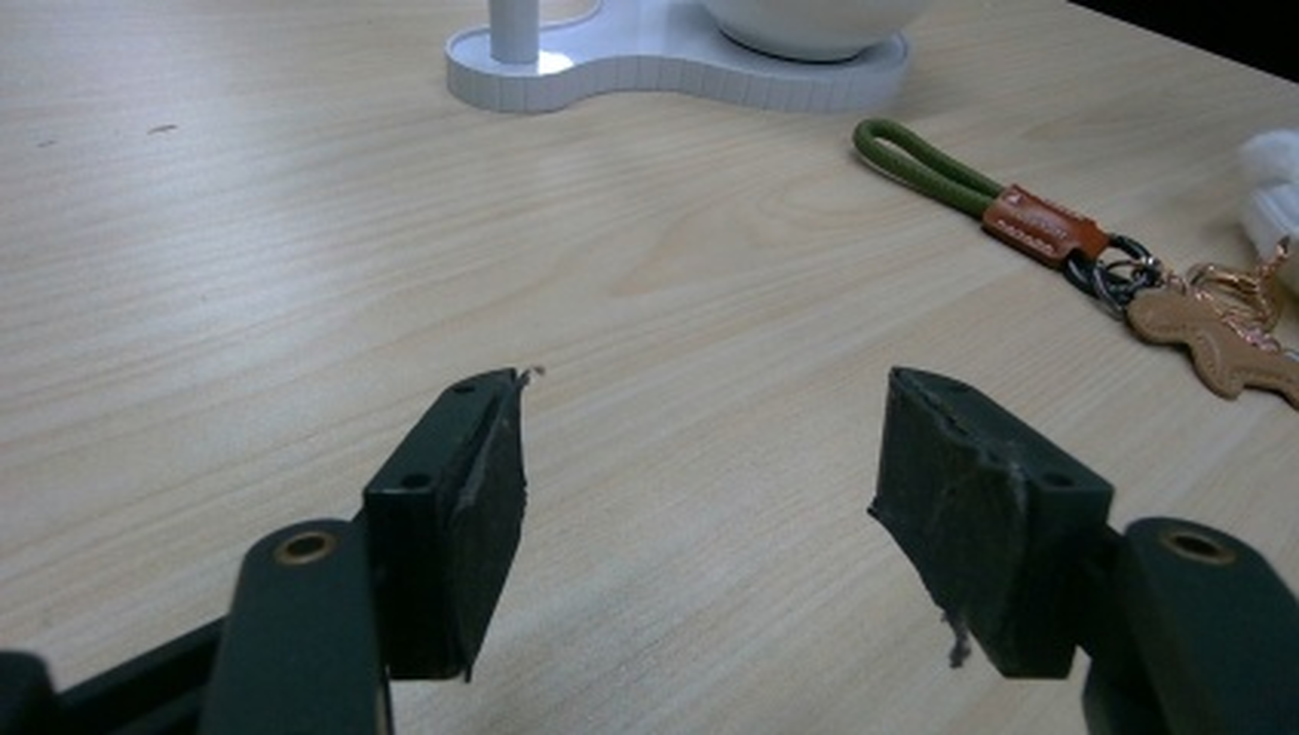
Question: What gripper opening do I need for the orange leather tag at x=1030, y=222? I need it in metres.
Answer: 0.022 m

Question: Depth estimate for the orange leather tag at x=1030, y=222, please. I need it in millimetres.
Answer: 238 mm

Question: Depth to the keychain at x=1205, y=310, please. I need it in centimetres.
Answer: 21.3 cm

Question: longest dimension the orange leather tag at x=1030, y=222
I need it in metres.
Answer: 0.040 m

